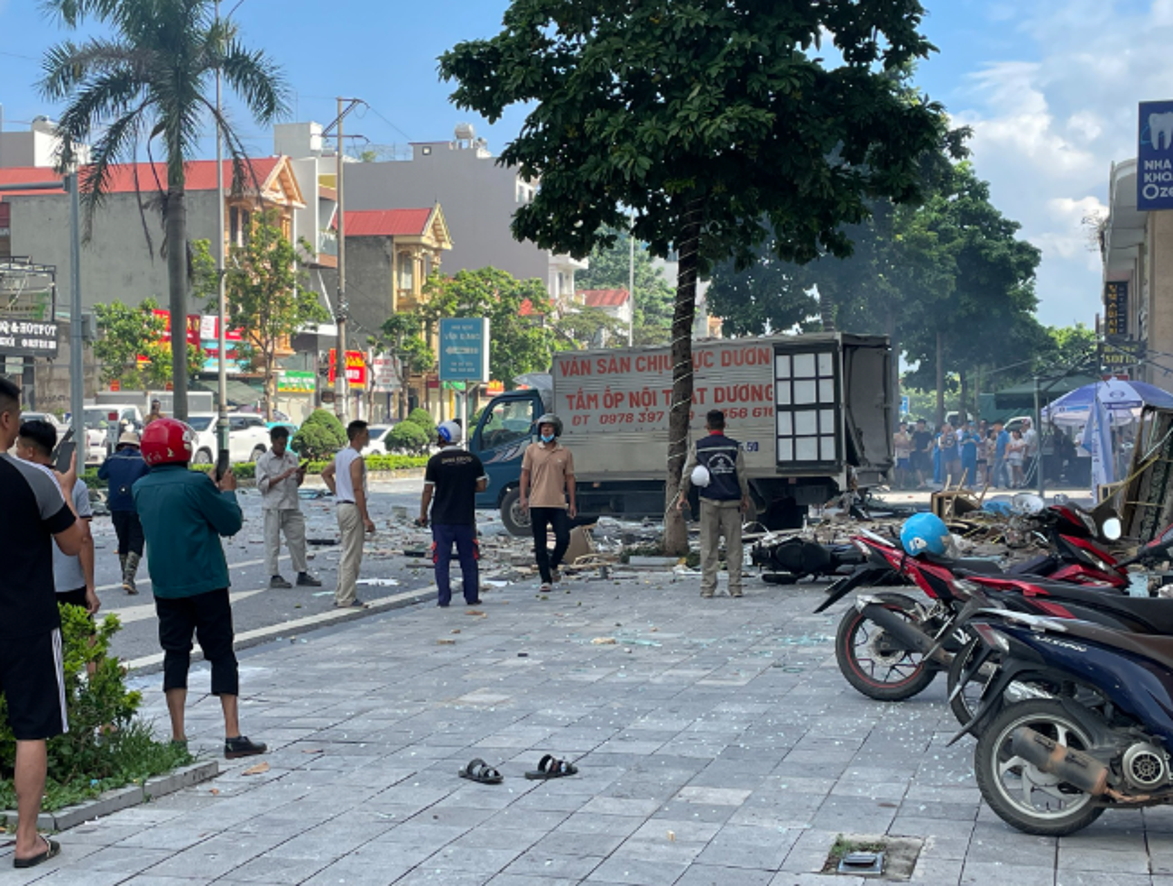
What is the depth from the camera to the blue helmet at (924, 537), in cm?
732.0
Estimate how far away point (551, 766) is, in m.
6.230
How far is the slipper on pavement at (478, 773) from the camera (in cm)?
611.7
